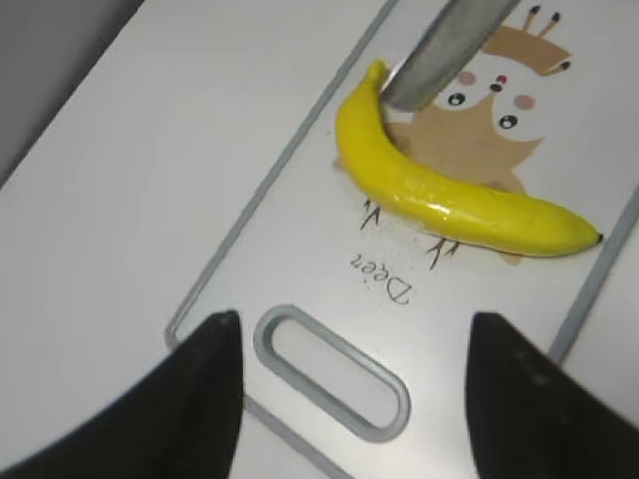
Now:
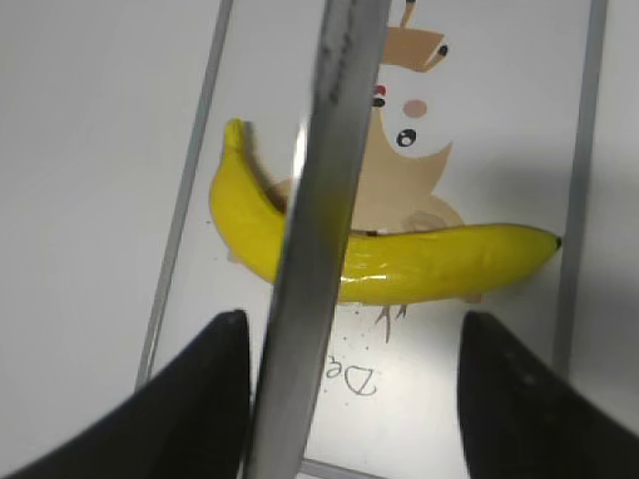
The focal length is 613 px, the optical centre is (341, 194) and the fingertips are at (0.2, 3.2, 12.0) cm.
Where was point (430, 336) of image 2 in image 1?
[465, 278]
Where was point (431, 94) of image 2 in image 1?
[542, 95]
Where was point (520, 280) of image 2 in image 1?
[557, 256]
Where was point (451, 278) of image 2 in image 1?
[501, 230]
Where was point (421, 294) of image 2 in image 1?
[472, 234]
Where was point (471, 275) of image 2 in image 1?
[518, 233]
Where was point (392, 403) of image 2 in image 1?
[418, 315]
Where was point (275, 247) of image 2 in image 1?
[376, 159]
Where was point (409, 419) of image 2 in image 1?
[426, 332]
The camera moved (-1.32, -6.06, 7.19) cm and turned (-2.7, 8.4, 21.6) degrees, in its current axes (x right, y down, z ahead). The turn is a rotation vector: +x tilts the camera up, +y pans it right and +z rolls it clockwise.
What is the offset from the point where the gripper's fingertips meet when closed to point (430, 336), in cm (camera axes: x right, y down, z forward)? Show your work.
In image 1: (465, 278)
Lens distortion: small
Corrected for the turn = (465, 278) rotated by (2.7, -8.4, -21.6) degrees = (391, 214)
Parallax in y = 214 - 336 = -122 px
Pixels from centre = 214 - 194 = 20 px
Depth = (focal length * move down - pixels from centre * move ahead) / parallax = (613 * (-6.06) - 20 * 7.19) / (-122) = (-3714.78 - 143.8) / (-122) = -3858.58 / (-122) = 31.6 cm
Right of the camera = (x - centre x) * depth / focal length = (430 - 341) * 31.6 / 613 = 4.6 cm
Down from the camera = (y - centre y) * depth / focal length = (336 - 194) * 31.6 / 613 = 7.3 cm
Offset = (right, down, depth) - fingertips = (4.6, 7.3, 31.6) - (0.2, 3.2, 12.0) = (4.4, 4.1, 19.6) cm
Would closing now pinch that exact spot? no
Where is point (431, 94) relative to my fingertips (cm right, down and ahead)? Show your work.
In image 1: (542, 95)
Lens distortion: small
Corrected for the turn = (542, 95) rotated by (2.7, -8.4, -21.6) degrees = (396, 20)
Parallax in y = 20 - 94 = -74 px
Pixels from centre = 20 - 194 = -174 px
Depth = (focal length * move down - pixels from centre * move ahead) / parallax = (613 * (-6.06) - (-174) * 7.19) / (-74) = (-3714.78 - (-1251.06)) / (-74) = -2463.72 / (-74) = 33.3 cm
Right of the camera = (x - centre x) * depth / focal length = (431 - 341) * 33.3 / 613 = 4.9 cm
Down from the camera = (y - centre y) * depth / focal length = (94 - 194) * 33.3 / 613 = -5.4 cm
Offset = (right, down, depth) - fingertips = (4.9, -5.4, 33.3) - (0.2, 3.2, 12.0) = (4.7, -8.6, 21.3) cm
Would closing now pinch that exact spot? no
